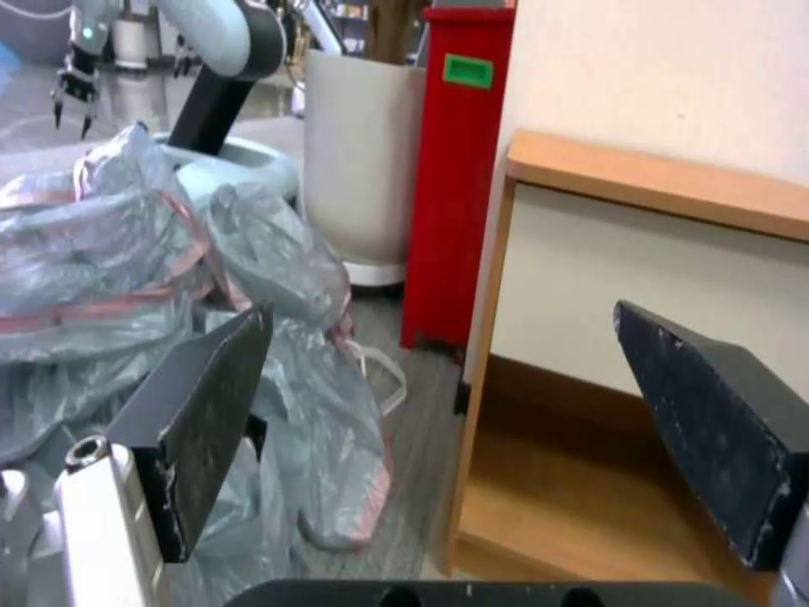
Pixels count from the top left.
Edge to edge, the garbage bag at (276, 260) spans 182 mm.
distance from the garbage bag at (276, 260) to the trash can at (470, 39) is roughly 509 mm
